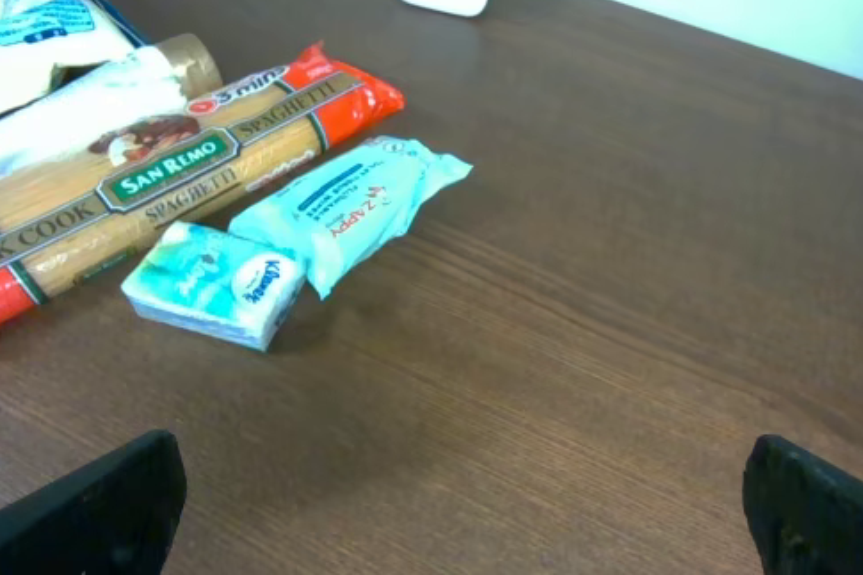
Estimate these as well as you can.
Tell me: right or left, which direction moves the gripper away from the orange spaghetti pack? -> Right
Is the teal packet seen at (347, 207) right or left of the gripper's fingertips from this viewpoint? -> Left
